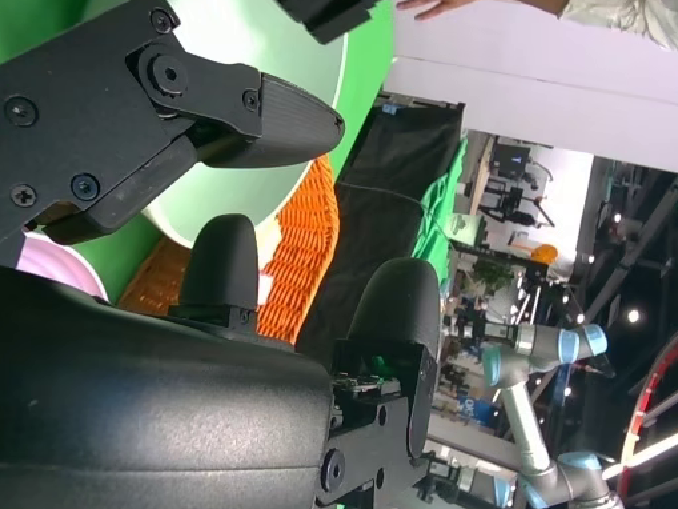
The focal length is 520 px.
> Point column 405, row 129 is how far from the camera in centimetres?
128.1 cm.
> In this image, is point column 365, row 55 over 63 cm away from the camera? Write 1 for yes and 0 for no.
1
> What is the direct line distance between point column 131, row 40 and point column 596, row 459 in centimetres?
167.4 cm.
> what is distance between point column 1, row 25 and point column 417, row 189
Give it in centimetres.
99.7 cm.
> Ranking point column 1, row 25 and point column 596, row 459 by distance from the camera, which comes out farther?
Point column 596, row 459.
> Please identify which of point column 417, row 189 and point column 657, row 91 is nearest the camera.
Point column 417, row 189.
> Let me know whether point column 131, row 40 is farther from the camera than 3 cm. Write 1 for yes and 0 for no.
1
